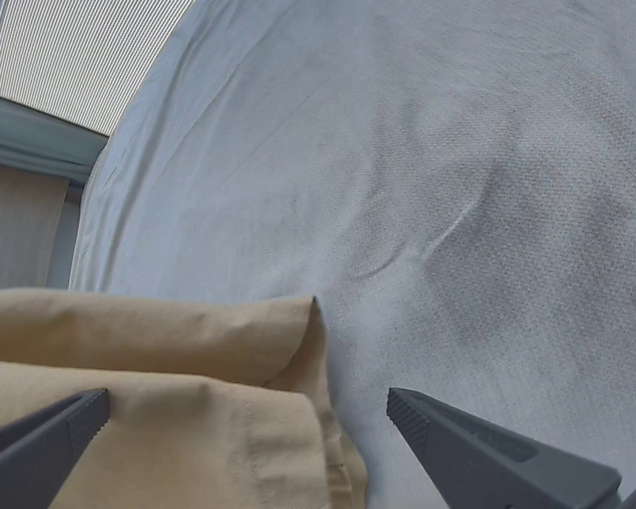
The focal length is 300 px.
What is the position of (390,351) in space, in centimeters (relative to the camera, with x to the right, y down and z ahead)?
(3.8, 4.9, 15.0)

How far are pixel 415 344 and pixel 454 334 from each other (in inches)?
0.76

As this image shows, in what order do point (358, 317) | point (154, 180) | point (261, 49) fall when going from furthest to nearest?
point (154, 180) → point (261, 49) → point (358, 317)

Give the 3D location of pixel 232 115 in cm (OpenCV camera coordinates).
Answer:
(-9.0, -15.5, 30.3)

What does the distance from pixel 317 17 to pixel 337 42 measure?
0.197 ft

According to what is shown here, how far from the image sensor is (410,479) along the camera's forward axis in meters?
0.127

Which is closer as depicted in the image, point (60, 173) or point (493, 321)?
point (493, 321)

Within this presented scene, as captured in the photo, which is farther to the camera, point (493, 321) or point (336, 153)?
point (336, 153)

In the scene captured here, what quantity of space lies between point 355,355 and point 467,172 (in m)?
0.109

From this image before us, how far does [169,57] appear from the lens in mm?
596

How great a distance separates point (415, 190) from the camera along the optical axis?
0.158 meters

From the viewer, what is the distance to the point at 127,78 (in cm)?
86.9

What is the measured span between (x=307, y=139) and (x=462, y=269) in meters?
0.146

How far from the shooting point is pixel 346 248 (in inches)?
7.06

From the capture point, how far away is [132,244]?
0.433m

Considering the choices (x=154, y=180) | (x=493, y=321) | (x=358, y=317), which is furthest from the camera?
(x=154, y=180)

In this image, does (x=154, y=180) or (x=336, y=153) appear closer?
(x=336, y=153)

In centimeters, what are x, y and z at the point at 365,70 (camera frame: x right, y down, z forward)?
(3.9, -12.9, 19.5)

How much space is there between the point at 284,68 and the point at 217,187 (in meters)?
0.138

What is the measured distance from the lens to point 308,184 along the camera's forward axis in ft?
0.688

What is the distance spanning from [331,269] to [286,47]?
0.769ft

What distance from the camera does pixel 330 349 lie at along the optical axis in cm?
17.2

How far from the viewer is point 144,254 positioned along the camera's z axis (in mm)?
388
